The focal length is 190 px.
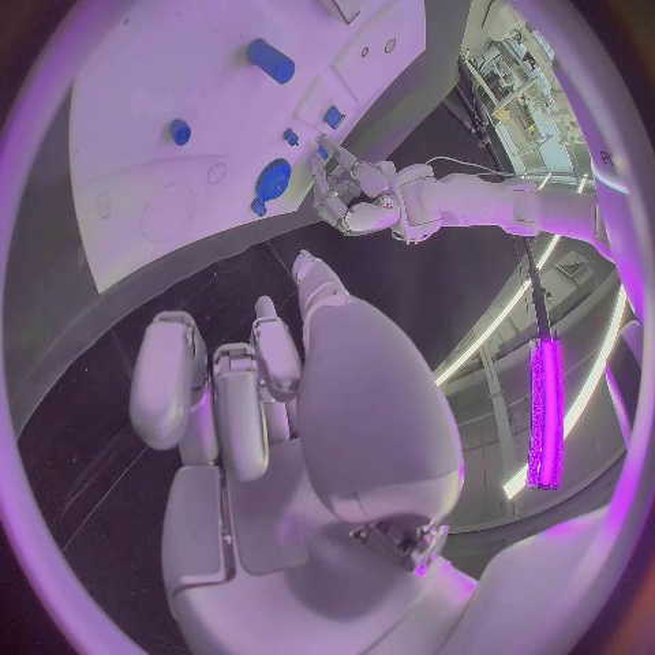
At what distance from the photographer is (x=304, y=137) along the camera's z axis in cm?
21.7

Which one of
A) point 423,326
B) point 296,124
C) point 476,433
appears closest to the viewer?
point 296,124

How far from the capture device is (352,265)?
3.367 feet

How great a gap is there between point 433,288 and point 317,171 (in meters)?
1.023

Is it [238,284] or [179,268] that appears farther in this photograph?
[238,284]

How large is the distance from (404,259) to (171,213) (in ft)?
3.546

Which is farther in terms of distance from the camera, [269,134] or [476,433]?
[476,433]

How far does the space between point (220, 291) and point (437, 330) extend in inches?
50.89

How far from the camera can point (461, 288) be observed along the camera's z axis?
0.996 metres

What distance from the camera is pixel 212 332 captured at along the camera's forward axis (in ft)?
2.337

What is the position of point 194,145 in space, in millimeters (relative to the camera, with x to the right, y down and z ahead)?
(-107, -123, 105)

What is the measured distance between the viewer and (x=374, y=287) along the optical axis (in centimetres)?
105.4

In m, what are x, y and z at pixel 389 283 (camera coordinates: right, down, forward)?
(0.400, -0.210, 1.038)

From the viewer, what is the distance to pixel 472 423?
6.345ft

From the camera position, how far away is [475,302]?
1013 mm

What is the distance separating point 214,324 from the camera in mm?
729

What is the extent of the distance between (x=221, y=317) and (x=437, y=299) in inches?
47.85

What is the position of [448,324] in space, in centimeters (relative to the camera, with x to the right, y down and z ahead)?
(85.2, -2.0, 107.8)

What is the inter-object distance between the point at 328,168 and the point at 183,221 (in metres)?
0.310

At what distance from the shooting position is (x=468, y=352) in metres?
1.867

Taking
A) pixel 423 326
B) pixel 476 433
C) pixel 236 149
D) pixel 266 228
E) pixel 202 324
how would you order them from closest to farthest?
pixel 236 149, pixel 266 228, pixel 202 324, pixel 423 326, pixel 476 433

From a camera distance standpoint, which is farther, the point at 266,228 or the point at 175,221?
the point at 266,228

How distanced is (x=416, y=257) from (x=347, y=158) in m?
0.910
